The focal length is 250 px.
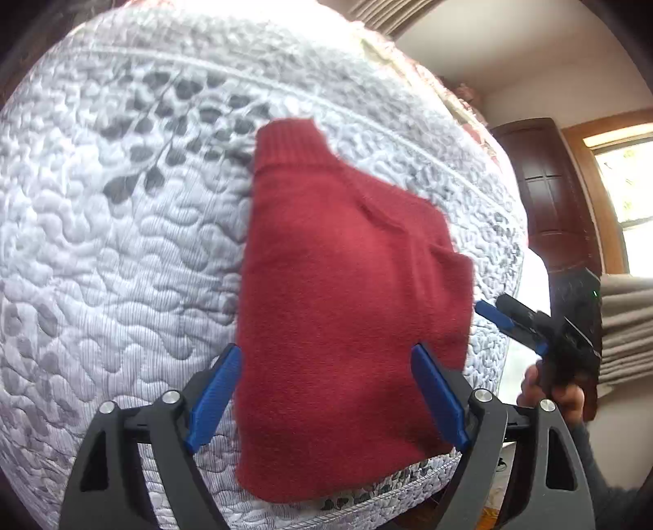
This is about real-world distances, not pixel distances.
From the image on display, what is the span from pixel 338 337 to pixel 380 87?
1.110 ft

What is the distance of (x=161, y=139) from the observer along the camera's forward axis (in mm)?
156

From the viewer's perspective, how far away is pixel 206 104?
0.584 feet

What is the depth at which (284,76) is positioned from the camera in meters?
0.217

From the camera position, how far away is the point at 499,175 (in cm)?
42.9

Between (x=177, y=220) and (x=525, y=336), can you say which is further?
(x=525, y=336)

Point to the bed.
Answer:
(123, 244)

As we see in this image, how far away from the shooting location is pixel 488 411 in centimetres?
6.3

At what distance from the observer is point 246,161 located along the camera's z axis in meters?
0.204

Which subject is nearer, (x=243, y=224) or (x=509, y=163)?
(x=243, y=224)

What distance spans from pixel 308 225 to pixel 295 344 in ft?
0.284

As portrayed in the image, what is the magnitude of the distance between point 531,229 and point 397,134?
123.4 centimetres

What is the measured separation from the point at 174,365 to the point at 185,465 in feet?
0.413

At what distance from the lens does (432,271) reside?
24.4cm

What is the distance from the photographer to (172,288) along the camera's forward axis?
15.7 centimetres

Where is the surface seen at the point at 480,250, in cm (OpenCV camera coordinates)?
(27.3, -4.9, 38.0)

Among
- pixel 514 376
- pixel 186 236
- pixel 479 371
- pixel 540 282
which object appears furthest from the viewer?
pixel 540 282

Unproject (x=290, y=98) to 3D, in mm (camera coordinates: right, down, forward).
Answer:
(-40, -197, 223)

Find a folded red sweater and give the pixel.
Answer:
[347, 318]
